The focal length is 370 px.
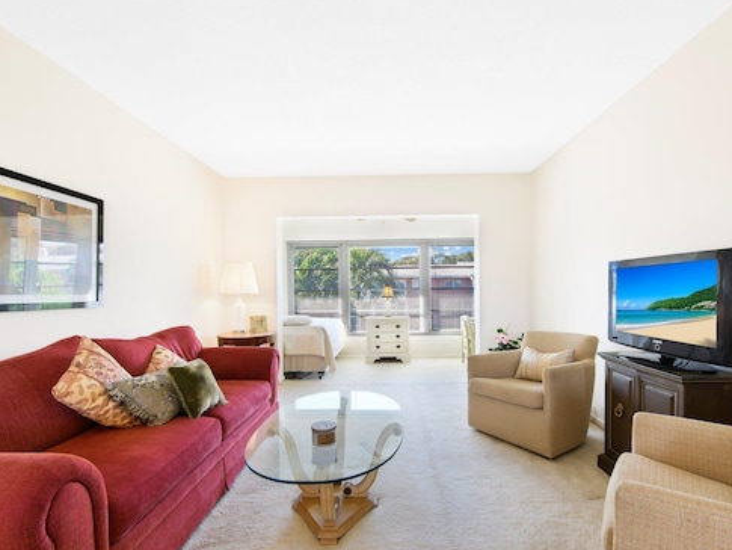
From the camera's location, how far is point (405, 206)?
446 centimetres

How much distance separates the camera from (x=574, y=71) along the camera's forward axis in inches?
92.8

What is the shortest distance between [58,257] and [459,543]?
276 centimetres

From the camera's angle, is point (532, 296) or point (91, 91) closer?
point (91, 91)

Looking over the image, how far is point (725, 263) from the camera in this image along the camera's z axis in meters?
1.62

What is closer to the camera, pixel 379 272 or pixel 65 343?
pixel 65 343

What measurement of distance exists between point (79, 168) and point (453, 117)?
265cm

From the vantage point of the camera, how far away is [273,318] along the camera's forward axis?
458 centimetres

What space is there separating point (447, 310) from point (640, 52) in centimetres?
470

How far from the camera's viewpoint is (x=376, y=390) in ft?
13.9

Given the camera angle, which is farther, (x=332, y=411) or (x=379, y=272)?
(x=379, y=272)

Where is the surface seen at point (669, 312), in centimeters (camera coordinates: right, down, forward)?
(166, 21, 195)

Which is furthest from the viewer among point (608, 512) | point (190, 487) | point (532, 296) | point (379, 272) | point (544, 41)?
point (379, 272)

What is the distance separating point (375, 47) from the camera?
217 cm

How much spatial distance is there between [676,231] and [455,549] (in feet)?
7.09

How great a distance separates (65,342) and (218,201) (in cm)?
270

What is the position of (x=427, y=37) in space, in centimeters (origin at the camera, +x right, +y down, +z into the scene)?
(34, -128, 207)

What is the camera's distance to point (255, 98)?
276 centimetres

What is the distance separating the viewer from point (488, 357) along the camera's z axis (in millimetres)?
3010

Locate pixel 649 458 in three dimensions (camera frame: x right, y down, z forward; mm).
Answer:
(1172, 758, 1440)

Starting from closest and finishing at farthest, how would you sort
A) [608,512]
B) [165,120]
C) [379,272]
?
1. [608,512]
2. [165,120]
3. [379,272]

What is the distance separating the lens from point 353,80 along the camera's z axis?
2500 mm

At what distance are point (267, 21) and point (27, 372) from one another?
2049mm
